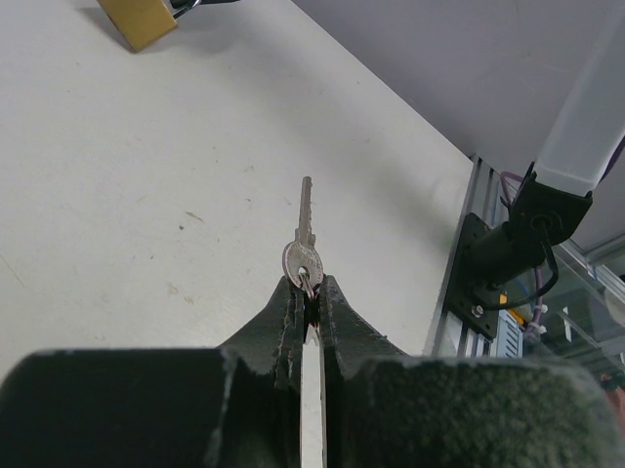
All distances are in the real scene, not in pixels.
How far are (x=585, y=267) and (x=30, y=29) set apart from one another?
85.5 centimetres

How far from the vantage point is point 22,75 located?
0.293 m

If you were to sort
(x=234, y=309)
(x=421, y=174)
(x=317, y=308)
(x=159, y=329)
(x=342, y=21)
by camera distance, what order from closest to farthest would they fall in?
(x=317, y=308) → (x=159, y=329) → (x=234, y=309) → (x=421, y=174) → (x=342, y=21)

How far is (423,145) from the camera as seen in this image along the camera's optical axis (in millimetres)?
602

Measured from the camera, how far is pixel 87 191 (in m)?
0.269

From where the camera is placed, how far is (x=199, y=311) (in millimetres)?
264

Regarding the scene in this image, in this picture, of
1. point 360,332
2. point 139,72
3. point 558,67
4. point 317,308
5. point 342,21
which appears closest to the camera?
point 360,332

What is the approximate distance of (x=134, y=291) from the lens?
248mm

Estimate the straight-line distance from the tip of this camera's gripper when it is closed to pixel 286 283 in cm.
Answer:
2.3

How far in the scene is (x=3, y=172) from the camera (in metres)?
0.246

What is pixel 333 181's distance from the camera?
16.83 inches

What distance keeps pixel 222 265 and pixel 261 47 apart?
350 mm

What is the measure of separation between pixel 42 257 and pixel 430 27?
645 mm

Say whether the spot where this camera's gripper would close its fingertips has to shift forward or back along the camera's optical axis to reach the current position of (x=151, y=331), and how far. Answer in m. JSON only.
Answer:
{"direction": "forward", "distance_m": 0.091}

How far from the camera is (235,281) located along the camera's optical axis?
29.2 cm

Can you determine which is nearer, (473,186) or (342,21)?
(473,186)

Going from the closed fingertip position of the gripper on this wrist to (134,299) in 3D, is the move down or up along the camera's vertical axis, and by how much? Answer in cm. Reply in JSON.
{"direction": "down", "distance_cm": 2.2}

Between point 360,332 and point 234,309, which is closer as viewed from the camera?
point 360,332

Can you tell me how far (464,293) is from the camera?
429 mm

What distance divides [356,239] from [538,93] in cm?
46.1

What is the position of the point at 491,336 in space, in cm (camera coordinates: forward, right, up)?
(41.5, 19.5, -10.8)

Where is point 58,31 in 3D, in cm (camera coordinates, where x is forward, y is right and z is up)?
(33.6, -22.6, 18.4)

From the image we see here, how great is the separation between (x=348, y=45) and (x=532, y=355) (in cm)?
58.1

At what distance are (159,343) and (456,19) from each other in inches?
25.37

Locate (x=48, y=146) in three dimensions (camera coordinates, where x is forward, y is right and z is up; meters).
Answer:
(0.271, -0.190, 0.065)

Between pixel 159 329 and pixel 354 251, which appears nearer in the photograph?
pixel 159 329

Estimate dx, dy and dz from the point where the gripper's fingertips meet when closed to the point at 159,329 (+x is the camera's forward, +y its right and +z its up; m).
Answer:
(0.094, -0.098, -0.040)
